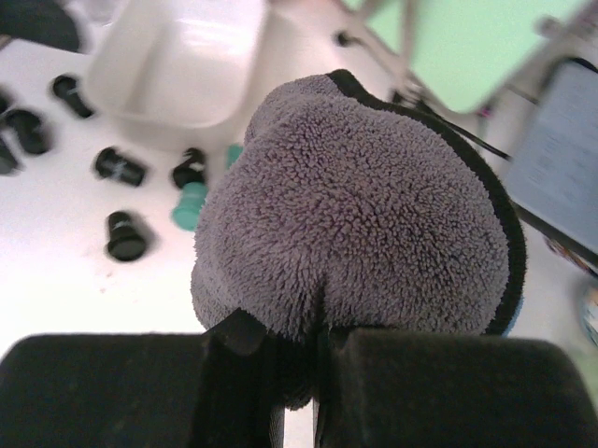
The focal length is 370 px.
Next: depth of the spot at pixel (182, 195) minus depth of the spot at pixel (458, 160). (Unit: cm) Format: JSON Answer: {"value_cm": 27.8}
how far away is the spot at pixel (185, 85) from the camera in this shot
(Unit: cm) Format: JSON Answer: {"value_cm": 45.8}
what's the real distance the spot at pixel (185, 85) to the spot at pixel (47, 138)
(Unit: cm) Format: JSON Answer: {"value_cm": 16.7}
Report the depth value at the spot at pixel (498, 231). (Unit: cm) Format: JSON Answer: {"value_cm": 8.4}
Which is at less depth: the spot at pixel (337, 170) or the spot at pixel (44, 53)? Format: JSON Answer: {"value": "spot at pixel (337, 170)"}
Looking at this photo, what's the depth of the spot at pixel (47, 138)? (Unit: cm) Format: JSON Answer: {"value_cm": 40.2}
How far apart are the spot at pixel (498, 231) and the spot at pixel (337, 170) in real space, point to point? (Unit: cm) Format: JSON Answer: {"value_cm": 4.0}
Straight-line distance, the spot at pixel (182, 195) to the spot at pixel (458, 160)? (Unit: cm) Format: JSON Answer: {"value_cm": 31.9}
